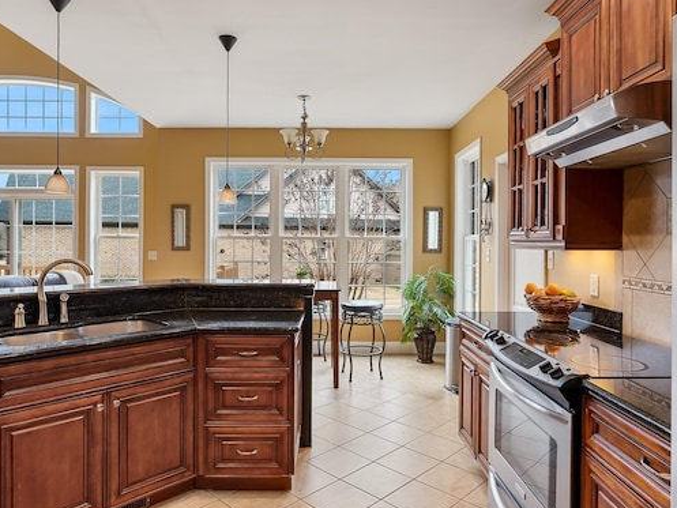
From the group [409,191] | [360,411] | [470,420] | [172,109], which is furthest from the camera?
[409,191]

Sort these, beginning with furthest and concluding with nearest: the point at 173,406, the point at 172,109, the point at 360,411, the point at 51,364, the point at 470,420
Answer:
the point at 172,109 > the point at 360,411 > the point at 470,420 > the point at 173,406 > the point at 51,364

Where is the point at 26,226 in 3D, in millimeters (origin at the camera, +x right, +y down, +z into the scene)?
(-4021, -351, 6004)

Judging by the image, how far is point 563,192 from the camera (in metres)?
2.48

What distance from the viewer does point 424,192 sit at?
5828mm

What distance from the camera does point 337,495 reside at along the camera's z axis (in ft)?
8.38

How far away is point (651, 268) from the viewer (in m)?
2.28

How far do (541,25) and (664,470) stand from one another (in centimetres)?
268

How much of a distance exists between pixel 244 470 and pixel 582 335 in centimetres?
185

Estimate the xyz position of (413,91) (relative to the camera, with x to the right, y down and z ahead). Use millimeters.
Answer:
(673, -1469, 4395)

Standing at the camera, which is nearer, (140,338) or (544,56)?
(140,338)

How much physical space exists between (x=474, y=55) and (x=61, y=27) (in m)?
2.80

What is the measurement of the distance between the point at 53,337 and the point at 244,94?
286 cm

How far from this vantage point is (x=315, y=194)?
19.7 ft

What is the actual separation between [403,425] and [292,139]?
101 inches

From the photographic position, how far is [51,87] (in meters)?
6.12

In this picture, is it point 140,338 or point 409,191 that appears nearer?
point 140,338

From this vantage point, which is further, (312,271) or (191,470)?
(312,271)

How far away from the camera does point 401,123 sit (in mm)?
5559

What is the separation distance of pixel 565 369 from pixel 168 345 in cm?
176

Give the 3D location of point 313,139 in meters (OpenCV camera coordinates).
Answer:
(-0.23, -1.03, 4.32)

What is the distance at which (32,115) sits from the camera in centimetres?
600

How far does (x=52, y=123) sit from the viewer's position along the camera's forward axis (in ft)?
19.6
